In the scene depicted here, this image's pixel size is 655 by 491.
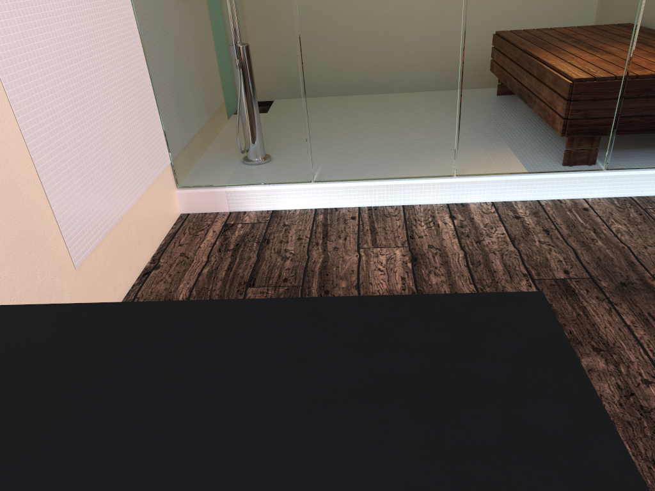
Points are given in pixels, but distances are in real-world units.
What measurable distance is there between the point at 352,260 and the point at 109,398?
1.85 m

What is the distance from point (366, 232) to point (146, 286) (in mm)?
957

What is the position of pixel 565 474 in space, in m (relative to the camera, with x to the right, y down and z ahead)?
(0.16, 0.14, 0.39)

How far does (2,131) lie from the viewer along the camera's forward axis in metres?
1.48

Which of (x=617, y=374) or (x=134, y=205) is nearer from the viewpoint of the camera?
(x=617, y=374)

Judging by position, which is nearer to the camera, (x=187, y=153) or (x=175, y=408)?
(x=175, y=408)

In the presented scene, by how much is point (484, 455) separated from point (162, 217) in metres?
2.38

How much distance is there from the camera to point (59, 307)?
0.61 meters

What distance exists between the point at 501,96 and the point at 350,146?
2.29ft

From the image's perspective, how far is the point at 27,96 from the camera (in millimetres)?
1589

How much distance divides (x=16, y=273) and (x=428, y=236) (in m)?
1.58

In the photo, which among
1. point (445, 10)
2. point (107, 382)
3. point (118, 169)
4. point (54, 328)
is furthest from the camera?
point (445, 10)

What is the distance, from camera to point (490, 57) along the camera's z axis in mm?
2400

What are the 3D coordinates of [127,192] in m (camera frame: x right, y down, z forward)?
(-0.78, -0.30, 2.22)

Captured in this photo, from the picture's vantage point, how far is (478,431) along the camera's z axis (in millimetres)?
424

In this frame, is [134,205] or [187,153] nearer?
[134,205]

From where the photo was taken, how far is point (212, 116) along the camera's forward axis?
8.50 feet

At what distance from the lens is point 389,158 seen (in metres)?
2.66

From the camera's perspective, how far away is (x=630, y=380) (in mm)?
1591

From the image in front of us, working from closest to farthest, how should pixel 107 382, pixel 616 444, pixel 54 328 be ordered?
1. pixel 616 444
2. pixel 107 382
3. pixel 54 328

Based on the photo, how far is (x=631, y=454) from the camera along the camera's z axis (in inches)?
54.2

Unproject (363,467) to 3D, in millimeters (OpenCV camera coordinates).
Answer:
(25, 142, 402)

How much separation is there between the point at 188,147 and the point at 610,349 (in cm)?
197
